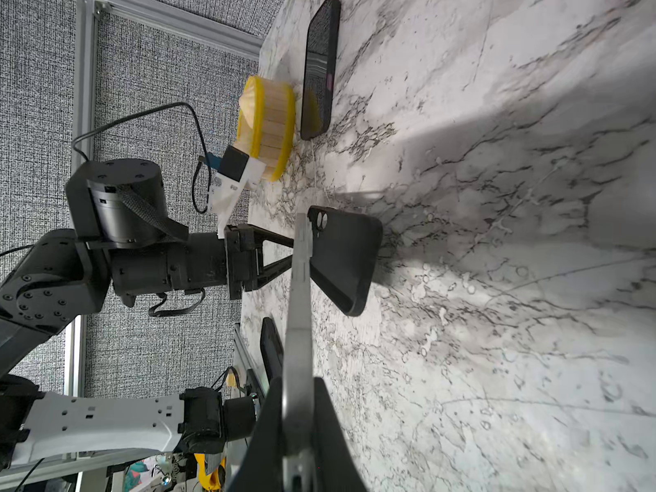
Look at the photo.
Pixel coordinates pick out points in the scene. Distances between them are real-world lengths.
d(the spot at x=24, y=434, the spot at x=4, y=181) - 52 centimetres.
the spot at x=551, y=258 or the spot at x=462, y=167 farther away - The spot at x=462, y=167.
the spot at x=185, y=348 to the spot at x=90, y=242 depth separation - 52 centimetres.
